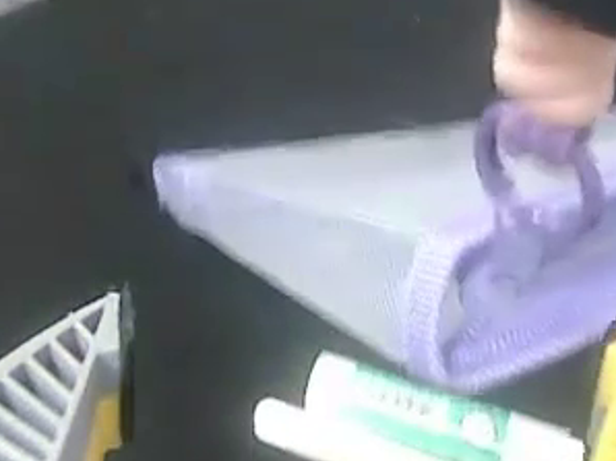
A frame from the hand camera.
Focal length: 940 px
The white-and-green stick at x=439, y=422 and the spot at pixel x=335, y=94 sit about 17 centimeters from each other.
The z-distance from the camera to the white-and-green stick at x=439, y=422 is 31 centimeters.
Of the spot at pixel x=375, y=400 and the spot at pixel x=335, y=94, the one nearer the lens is the spot at pixel x=375, y=400.
